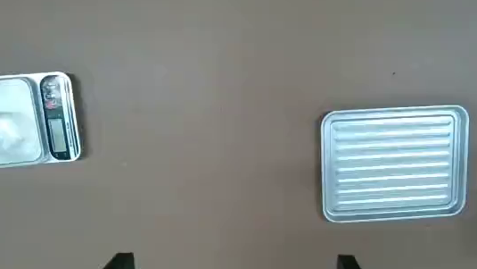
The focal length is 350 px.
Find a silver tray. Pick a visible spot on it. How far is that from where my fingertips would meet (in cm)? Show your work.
Where the fingertips would meet: pixel (238, 260), depth ≈ 15.6 cm
Silver tray: pixel (394, 163), depth ≈ 60.9 cm
Forward = object depth - fingertip depth = 60.9 - 15.6 = 45.3 cm
Right of the fingertips ≈ 25.2 cm
Down from the fingertips ≈ -2.4 cm
Distance = √(forward² + right² + down²) = √(45.3² + 25.2² + (-2.4)²) = 51.9 cm
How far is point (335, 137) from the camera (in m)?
0.594
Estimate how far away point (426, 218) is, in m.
0.629
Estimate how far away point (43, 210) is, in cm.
61.1
